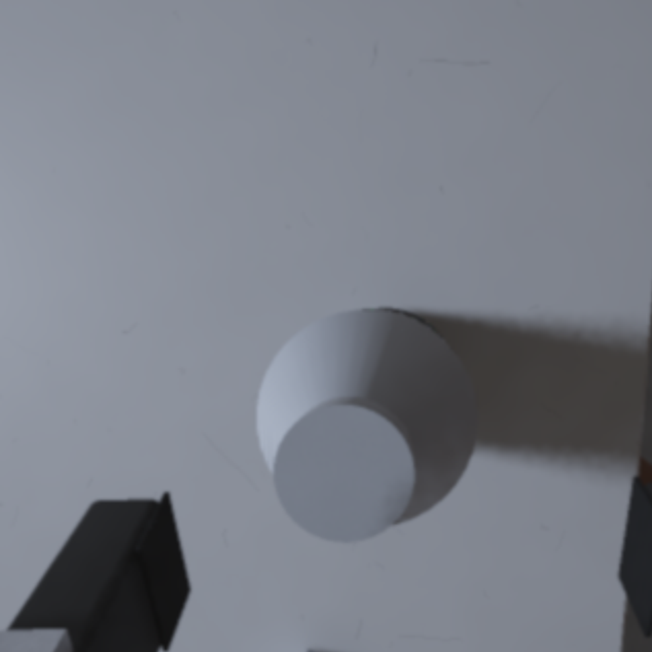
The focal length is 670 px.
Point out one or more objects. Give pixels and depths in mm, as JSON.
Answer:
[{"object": "bottle", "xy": [352, 441], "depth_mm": 139}]

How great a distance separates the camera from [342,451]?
5.47 inches

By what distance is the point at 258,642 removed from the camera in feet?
1.21

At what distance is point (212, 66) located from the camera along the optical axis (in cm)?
36.3

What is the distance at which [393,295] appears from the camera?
0.35 metres

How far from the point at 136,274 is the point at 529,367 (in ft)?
0.70

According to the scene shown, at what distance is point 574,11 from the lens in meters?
0.34

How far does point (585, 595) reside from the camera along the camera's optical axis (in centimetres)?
34.3

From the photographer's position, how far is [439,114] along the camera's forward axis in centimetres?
34.8

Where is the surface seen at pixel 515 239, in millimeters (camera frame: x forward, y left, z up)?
(344, -98, 44)

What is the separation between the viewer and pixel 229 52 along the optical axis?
14.23 inches

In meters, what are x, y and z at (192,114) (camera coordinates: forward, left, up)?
(0.365, 0.066, 0.106)
